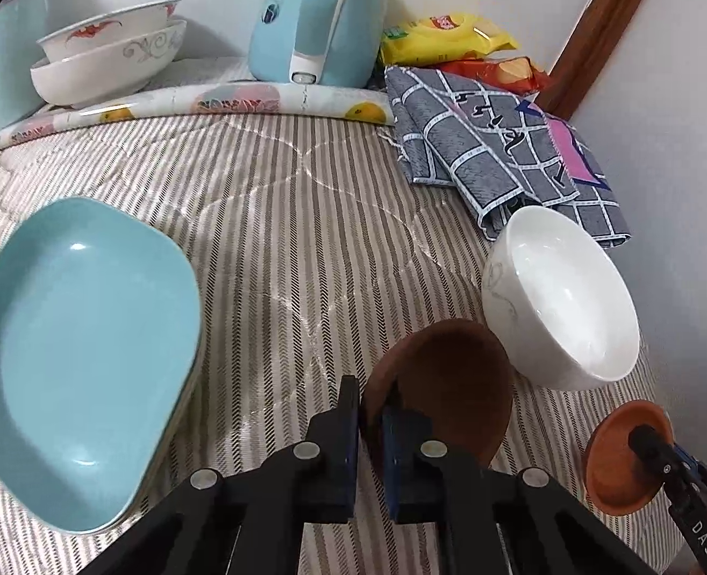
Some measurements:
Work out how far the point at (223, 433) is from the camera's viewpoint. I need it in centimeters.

13.2 cm

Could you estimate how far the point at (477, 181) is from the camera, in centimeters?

20.8 cm

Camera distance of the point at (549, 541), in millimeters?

41 mm

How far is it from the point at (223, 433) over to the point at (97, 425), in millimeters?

64 mm

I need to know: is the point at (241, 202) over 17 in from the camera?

No

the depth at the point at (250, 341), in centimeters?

16.1 cm

